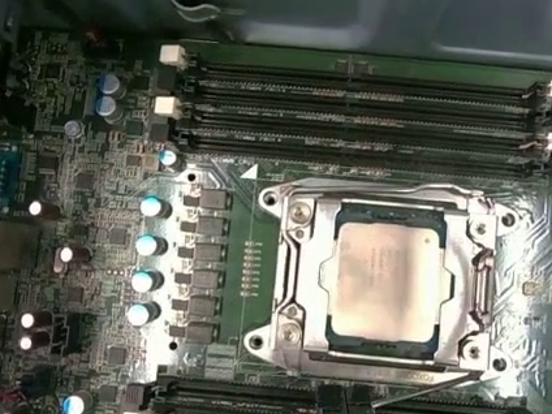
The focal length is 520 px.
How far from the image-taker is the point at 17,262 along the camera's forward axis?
0.20 m

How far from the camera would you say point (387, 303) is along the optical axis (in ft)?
0.62

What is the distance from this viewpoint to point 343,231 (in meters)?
0.19

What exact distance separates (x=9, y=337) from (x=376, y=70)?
178mm

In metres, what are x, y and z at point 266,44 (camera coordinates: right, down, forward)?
(-0.004, -0.067, 0.214)

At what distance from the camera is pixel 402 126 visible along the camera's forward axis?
8.00 inches

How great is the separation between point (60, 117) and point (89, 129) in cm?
1.3

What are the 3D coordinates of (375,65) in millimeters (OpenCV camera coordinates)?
(40, -57, 206)

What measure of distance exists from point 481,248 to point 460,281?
0.02 m

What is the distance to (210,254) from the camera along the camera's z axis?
0.652ft

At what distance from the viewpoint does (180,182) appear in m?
0.21

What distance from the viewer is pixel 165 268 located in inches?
8.09

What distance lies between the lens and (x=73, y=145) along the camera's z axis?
0.21 metres

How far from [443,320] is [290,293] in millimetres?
58

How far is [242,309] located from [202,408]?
1.56 inches

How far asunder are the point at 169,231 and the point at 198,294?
28 mm

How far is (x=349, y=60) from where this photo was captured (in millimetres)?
207

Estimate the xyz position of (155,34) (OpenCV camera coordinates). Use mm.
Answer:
(-49, -71, 215)
